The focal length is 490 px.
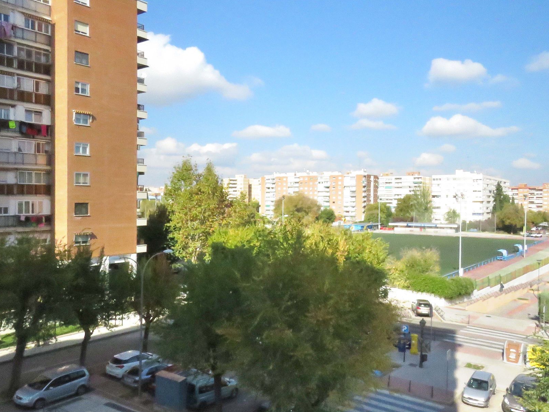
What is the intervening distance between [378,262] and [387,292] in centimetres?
485

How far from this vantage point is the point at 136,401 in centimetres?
1795

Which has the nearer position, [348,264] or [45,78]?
[348,264]

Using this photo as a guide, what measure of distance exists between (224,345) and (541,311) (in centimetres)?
2747

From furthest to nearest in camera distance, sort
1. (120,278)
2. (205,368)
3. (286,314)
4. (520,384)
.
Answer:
(120,278)
(520,384)
(205,368)
(286,314)

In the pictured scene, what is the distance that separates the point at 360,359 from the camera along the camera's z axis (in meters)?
11.9

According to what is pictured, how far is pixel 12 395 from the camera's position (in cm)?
1796

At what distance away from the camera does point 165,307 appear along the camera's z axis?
1863 cm

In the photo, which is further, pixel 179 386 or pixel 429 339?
pixel 429 339

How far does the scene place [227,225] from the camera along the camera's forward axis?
123ft

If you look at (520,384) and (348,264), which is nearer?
(348,264)

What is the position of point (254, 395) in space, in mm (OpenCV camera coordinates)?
(-670, 6458, 16532)

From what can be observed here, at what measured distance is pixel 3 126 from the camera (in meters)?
30.0

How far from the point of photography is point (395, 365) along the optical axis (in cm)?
2035

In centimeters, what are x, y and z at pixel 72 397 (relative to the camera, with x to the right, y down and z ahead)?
(-748, 713, 1825)

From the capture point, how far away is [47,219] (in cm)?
3219

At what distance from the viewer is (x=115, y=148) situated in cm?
3425

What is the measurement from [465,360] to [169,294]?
15628mm

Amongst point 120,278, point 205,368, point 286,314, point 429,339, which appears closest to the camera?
point 286,314

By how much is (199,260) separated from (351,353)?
7.05m

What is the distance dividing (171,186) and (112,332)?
14545 mm

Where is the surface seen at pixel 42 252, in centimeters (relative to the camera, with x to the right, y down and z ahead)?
(-892, 181, 1906)

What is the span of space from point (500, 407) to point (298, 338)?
11241 millimetres
